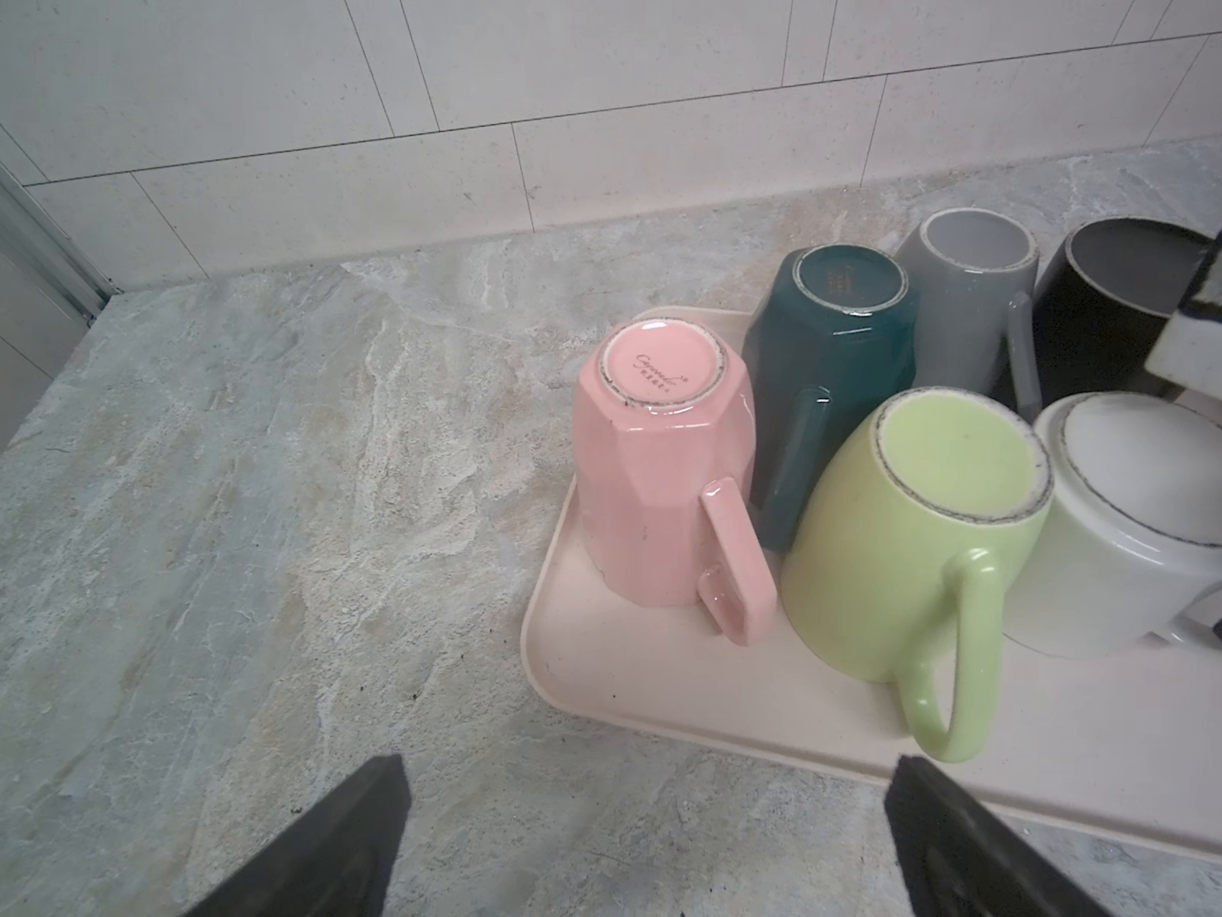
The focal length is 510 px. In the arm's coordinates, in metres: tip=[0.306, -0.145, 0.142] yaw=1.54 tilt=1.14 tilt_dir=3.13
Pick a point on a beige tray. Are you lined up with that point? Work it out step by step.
Beige tray: at (1198, 753)
Spot straight below the gripper: (656, 858)
Offset right in the image ≈ 0.225 m
Offset up in the image ≈ 0.030 m
Image right, in the arm's axes = (cos(yaw), sin(yaw)) = (cos(1.54), sin(1.54)) = (0.031, 1.000)
Image up, in the arm's axes = (-sin(yaw), cos(yaw)) = (-1.000, 0.031)
Move = offset right · image right + offset up · image up = 0.225 · (0.031, 1.000) + 0.030 · (-1.000, 0.031) = (-0.023, 0.226) m
Goal = tip + move = (0.306, -0.145) + (-0.023, 0.226) = (0.283, 0.081) m
Distance to move = √((-0.023)² + 0.226²) = 0.227 m
Lined up (within 0.02 m)? 0.227 ≥ 0.02, so no
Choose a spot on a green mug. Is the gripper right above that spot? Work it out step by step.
Green mug: at (933, 491)
Spot straight below the gripper: (656, 858)
Offset right in the image ≈ 0.094 m
Offset up in the image ≈ 0.081 m
Image right, in the arm's axes = (cos(yaw), sin(yaw)) = (cos(1.54), sin(1.54)) = (0.031, 1.000)
Image up, in the arm's axes = (-sin(yaw), cos(yaw)) = (-1.000, 0.031)
Move = offset right · image right + offset up · image up = 0.094 · (0.031, 1.000) + 0.081 · (-1.000, 0.031) = (-0.078, 0.097) m
Goal = tip + move = (0.306, -0.145) + (-0.078, 0.097) = (0.228, -0.048) m
Distance to move = √((-0.078)² + 0.097²) = 0.124 m
Lined up (within 0.02 m)? 0.124 ≥ 0.02, so no
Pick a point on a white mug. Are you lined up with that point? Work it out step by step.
White mug: at (1162, 526)
Spot straight below the gripper: (656, 858)
Offset right in the image ≈ 0.182 m
Offset up in the image ≈ 0.081 m
Image right, in the arm's axes = (cos(yaw), sin(yaw)) = (cos(1.54), sin(1.54)) = (0.031, 1.000)
Image up, in the arm's axes = (-sin(yaw), cos(yaw)) = (-1.000, 0.031)
Move = offset right · image right + offset up · image up = 0.182 · (0.031, 1.000) + 0.081 · (-1.000, 0.031) = (-0.075, 0.185) m
Goal = tip + move = (0.306, -0.145) + (-0.075, 0.185) = (0.231, 0.040) m
Distance to move = √((-0.075)² + 0.185²) = 0.200 m
Lined up (within 0.02 m)? 0.200 ≥ 0.02, so no
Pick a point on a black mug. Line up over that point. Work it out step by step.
Black mug: at (1122, 269)
Spot straight below the gripper: (656, 858)
Offset right in the image ≈ 0.223 m
Offset up in the image ≈ 0.200 m
Image right, in the arm's axes = (cos(yaw), sin(yaw)) = (cos(1.54), sin(1.54)) = (0.031, 1.000)
Image up, in the arm's axes = (-sin(yaw), cos(yaw)) = (-1.000, 0.031)
Move = offset right · image right + offset up · image up = 0.223 · (0.031, 1.000) + 0.200 · (-1.000, 0.031) = (-0.193, 0.229) m
Goal = tip + move = (0.306, -0.145) + (-0.193, 0.229) = (0.113, 0.084) m
Distance to move = √((-0.193)² + 0.229²) = 0.299 m
Lined up to begin with (within 0.02 m)? 0.299 ≥ 0.02, so no
